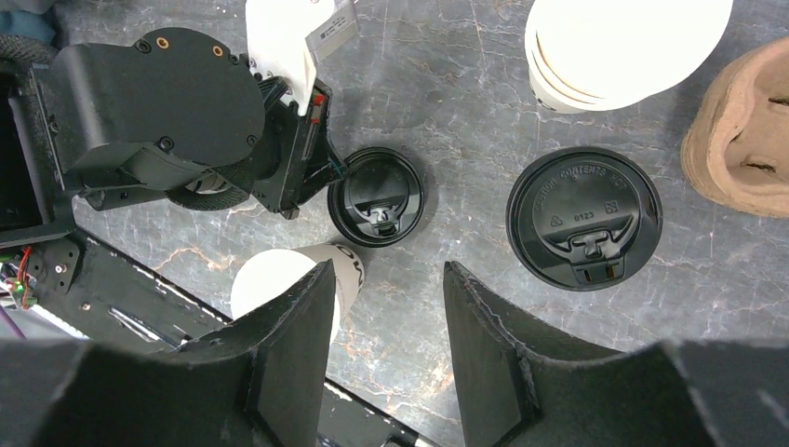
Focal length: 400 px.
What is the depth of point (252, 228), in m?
0.421
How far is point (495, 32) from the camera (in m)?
0.345
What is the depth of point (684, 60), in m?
0.196
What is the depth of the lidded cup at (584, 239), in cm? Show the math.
Real size ≈ 8.6 cm
Edges: (584, 147), (584, 291)
Size in pixels = 291 − 147 = 144 px
Depth = focal length × real size / size in pixels = 400 × 8.6 / 144 = 23.9 cm
